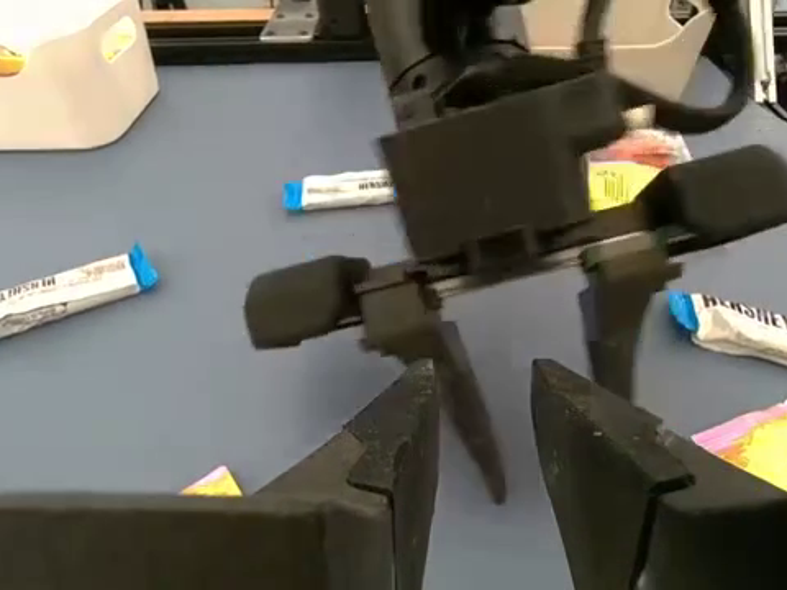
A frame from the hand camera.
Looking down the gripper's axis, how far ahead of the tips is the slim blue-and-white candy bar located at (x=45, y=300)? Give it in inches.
Approximately 5.9 inches.
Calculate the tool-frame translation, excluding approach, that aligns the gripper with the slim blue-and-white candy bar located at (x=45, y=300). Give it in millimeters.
You'd move 206 millimeters to the left and 34 millimeters down.
